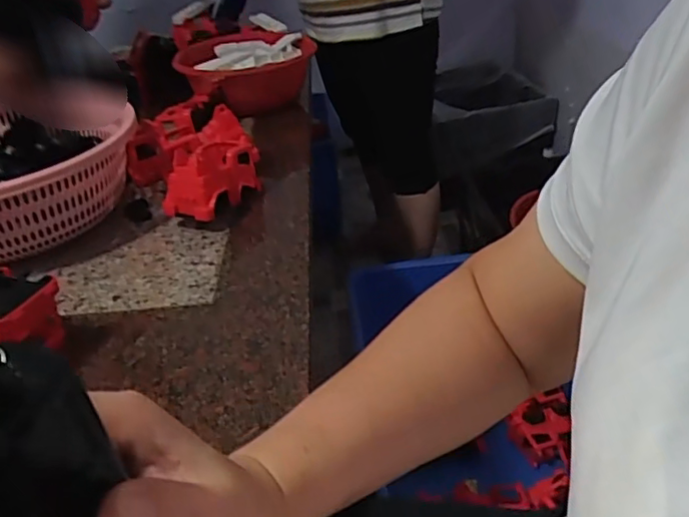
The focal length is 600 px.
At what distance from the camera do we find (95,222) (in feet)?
2.800

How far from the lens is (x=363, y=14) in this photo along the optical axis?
1.301 m

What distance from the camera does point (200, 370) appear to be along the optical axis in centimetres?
61.0

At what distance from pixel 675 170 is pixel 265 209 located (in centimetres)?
73.7

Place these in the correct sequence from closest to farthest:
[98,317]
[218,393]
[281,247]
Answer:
[218,393] → [98,317] → [281,247]

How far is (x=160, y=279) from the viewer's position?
2.490 feet

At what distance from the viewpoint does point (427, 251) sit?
179.0 cm

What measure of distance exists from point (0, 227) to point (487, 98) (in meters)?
2.214

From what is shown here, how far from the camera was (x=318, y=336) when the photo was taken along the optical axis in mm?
1795

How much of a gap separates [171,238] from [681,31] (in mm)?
738

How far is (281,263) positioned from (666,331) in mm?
616

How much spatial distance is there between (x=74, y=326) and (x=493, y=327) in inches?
20.92

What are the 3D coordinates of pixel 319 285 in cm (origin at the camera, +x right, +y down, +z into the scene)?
(-8.4, 9.1, 205.3)

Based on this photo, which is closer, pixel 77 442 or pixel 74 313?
pixel 77 442

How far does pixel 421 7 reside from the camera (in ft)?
4.396

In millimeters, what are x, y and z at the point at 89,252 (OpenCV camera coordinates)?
(-362, -8, 854)

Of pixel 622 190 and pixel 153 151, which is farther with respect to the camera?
pixel 153 151

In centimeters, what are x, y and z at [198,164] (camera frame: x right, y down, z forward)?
(-19.9, -12.8, 82.2)

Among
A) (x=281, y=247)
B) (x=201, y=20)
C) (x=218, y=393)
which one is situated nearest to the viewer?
(x=218, y=393)

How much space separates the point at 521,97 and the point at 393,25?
87.5 cm

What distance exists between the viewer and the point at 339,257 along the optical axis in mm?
2029

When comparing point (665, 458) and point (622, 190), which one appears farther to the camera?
point (622, 190)

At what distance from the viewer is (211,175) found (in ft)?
2.762
